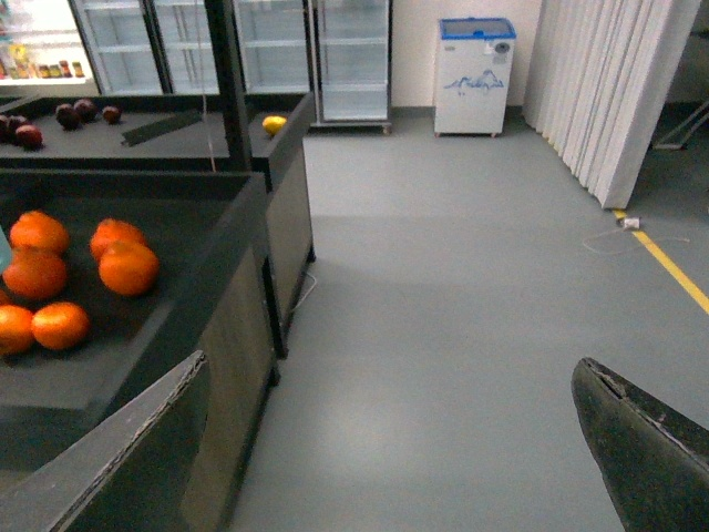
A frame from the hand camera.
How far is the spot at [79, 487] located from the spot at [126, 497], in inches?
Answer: 0.4 inches.
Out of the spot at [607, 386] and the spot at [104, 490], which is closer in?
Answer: The spot at [104, 490].
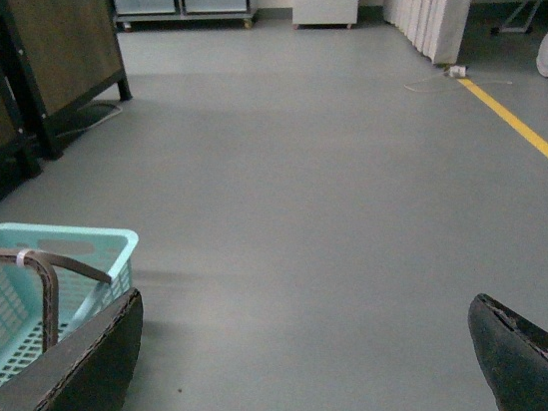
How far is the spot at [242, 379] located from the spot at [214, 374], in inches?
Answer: 1.9 inches.
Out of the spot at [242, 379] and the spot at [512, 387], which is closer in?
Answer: The spot at [512, 387].
